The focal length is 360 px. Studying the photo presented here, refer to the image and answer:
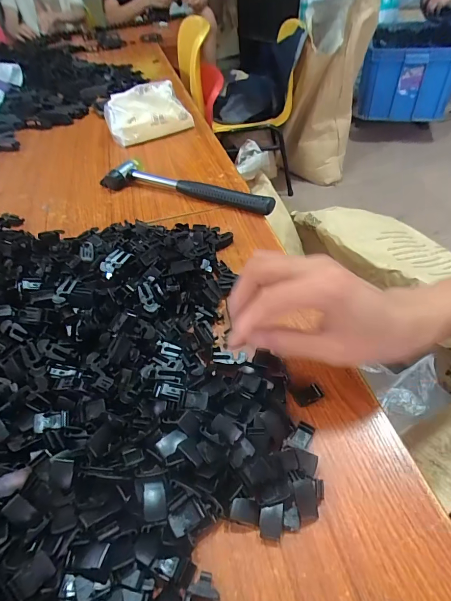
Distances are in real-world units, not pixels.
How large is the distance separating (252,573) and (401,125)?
83.84 inches

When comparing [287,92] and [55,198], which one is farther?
[287,92]

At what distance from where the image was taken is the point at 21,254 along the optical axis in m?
0.334

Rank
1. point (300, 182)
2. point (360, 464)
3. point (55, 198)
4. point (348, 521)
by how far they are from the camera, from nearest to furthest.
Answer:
point (348, 521), point (360, 464), point (55, 198), point (300, 182)

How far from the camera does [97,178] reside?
530 millimetres

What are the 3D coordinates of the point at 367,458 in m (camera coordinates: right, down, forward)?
(0.089, 0.099, 0.223)

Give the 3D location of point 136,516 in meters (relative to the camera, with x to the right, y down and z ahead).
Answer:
(-0.049, 0.119, 0.196)

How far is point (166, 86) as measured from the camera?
0.596 metres

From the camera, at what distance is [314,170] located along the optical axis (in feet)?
5.268

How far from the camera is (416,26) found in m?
1.955

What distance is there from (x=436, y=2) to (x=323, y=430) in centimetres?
241.5

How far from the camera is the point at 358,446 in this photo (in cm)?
22.9

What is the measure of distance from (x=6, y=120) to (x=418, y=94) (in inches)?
72.38

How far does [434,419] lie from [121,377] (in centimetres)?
26.8

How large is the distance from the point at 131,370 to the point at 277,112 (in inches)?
54.33

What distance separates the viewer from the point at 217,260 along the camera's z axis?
14.08 inches

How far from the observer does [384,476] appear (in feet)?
0.706

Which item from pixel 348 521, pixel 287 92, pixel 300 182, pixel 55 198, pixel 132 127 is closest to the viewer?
pixel 348 521

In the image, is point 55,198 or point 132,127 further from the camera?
point 132,127

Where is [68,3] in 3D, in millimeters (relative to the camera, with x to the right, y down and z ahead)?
(-776, -1462, 1753)

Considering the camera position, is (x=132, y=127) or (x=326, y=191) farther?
(x=326, y=191)

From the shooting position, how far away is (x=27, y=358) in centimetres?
25.9

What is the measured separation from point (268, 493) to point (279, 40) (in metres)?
1.651
